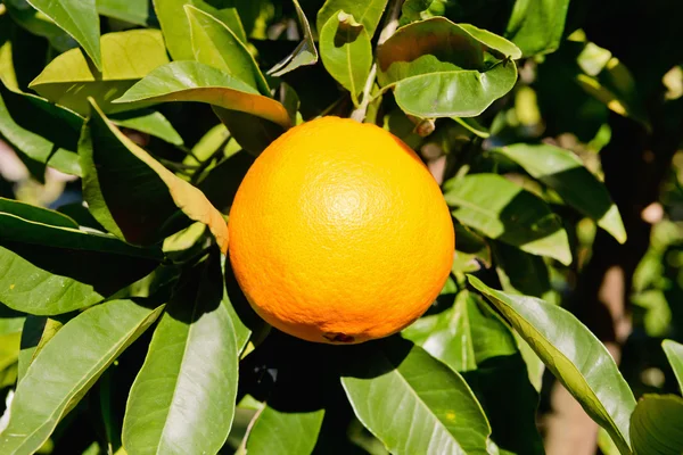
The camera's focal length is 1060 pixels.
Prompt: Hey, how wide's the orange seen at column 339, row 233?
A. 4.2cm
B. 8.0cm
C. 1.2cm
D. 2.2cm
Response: B

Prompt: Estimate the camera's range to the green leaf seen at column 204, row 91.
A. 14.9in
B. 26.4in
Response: A

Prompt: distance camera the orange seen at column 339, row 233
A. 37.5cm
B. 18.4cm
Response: A

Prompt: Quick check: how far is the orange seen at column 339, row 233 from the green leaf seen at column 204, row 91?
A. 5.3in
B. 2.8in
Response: B

